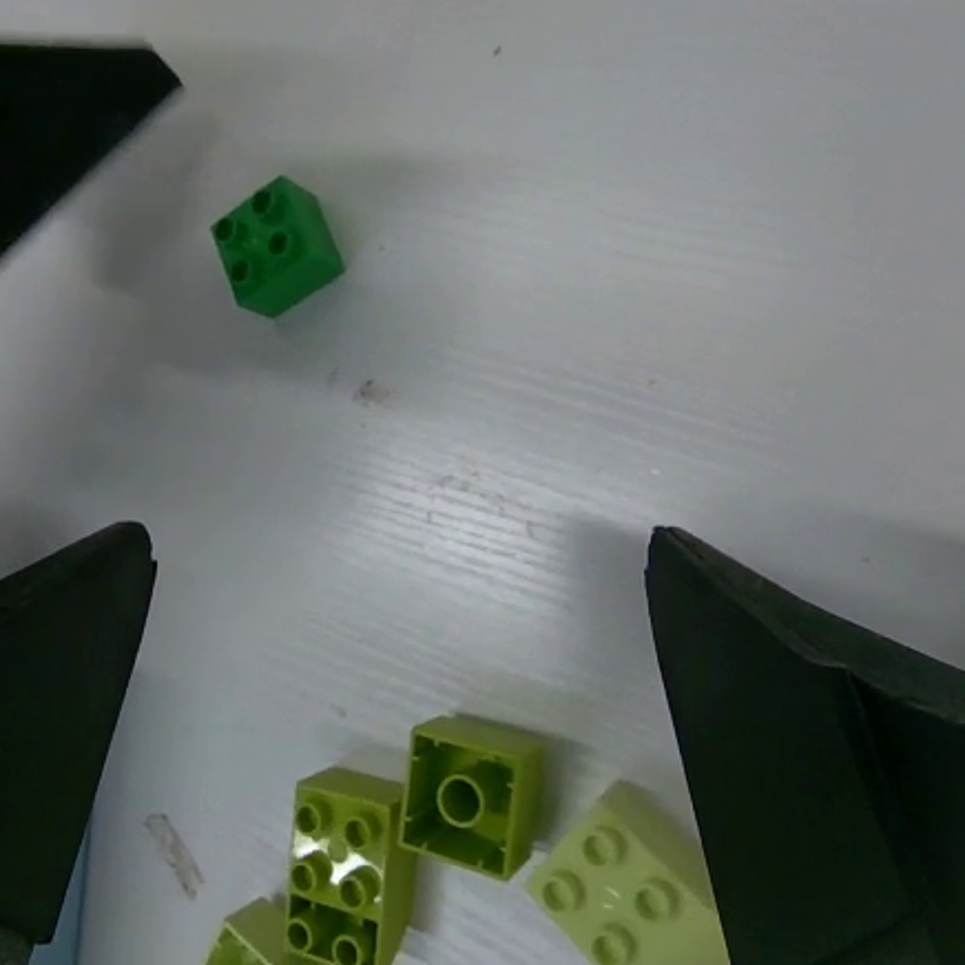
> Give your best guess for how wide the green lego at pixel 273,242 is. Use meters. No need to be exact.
approximately 0.04 meters
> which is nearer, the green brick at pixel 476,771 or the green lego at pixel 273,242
the green brick
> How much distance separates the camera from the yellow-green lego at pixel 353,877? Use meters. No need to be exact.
approximately 0.23 meters
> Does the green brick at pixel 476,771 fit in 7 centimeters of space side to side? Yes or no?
yes
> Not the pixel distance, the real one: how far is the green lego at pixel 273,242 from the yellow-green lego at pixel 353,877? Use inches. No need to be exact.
approximately 7 inches
